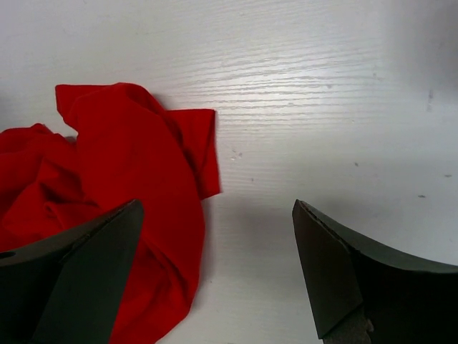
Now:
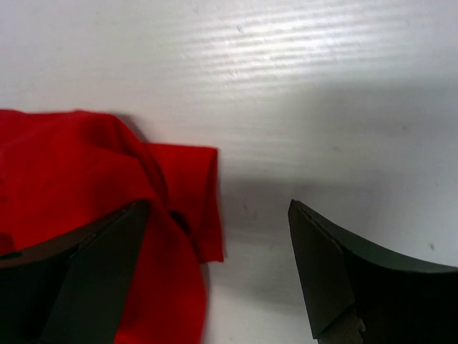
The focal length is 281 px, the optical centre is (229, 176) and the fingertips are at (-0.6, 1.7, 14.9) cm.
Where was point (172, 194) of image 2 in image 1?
[185, 142]
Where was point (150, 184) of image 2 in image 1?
[170, 133]
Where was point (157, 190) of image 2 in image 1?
[175, 138]
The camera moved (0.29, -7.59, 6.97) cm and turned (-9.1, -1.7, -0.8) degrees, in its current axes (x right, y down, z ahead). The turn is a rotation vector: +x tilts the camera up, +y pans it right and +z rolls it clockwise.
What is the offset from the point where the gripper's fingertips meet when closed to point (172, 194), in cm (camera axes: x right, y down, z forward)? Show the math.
In image 1: (185, 142)
Lens distortion: small
With the camera's turn undone = (185, 142) rotated by (9.1, 1.7, 0.8) degrees = (193, 95)
Shift in y = 95 - 194 = -99 px
Pixels from centre = 95 - 176 = -81 px
Depth = (focal length * move down - pixels from centre * move ahead) / shift = (281 * (-7.59) - (-81) * 6.97) / (-99) = (-2132.79 - (-564.57)) / (-99) = -1568.22 / (-99) = 15.8 cm
Right of the camera = (x - centre x) * depth / focal length = (172 - 229) * 15.8 / 281 = -3.2 cm
Down from the camera = (y - centre y) * depth / focal length = (194 - 176) * 15.8 / 281 = 1.0 cm
Offset = (right, down, depth) - fingertips = (-3.2, 1.0, 15.8) - (-0.6, 1.7, 14.9) = (-2.6, -0.7, 0.9) cm
Would closing now pinch that exact spot? maybe
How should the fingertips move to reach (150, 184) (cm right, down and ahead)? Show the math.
In image 1: (170, 133)
Lens distortion: small
With the camera's turn undone = (170, 133) rotated by (9.1, 1.7, 0.8) degrees = (178, 85)
Shift in y = 85 - 184 = -99 px
Pixels from centre = 85 - 176 = -91 px
Depth = (focal length * move down - pixels from centre * move ahead) / shift = (281 * (-7.59) - (-91) * 6.97) / (-99) = (-2132.79 - (-634.27)) / (-99) = -1498.52 / (-99) = 15.1 cm
Right of the camera = (x - centre x) * depth / focal length = (150 - 229) * 15.1 / 281 = -4.2 cm
Down from the camera = (y - centre y) * depth / focal length = (184 - 176) * 15.1 / 281 = 0.4 cm
Offset = (right, down, depth) - fingertips = (-4.2, 0.4, 15.1) - (-0.6, 1.7, 14.9) = (-3.6, -1.3, 0.2) cm
Would closing now pinch that exact spot? maybe
